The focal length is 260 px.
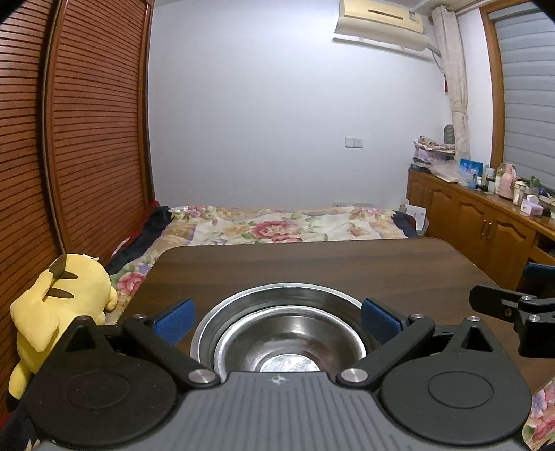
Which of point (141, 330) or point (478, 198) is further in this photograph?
point (478, 198)

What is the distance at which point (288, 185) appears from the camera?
2.352 metres

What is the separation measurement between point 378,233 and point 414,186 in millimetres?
1275

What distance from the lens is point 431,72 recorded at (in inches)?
74.51

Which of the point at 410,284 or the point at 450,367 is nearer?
the point at 450,367

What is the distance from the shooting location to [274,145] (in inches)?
87.02

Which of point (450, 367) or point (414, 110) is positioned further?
point (414, 110)

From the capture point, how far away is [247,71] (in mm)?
1932

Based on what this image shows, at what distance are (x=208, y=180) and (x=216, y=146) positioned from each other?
32.2 cm

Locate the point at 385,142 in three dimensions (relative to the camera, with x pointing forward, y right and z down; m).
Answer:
(2.208, 1.020, -0.938)

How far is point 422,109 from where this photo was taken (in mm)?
2062

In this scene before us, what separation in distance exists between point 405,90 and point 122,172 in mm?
2486

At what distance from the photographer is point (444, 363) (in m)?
0.056

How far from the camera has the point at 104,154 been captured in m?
0.866

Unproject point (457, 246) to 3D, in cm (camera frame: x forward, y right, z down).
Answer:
(158.4, 132.2, 5.1)

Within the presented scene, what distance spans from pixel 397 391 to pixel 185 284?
1.394ft

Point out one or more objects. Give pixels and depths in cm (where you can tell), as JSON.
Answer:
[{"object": "smaller steel bowl", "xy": [283, 350], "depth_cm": 25.3}, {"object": "larger steel bowl", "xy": [278, 295], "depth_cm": 27.4}, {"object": "yellow plush toy", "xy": [56, 305]}, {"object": "dark wooden counter", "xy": [312, 264], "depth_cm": 49.4}]

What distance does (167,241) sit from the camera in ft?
3.731
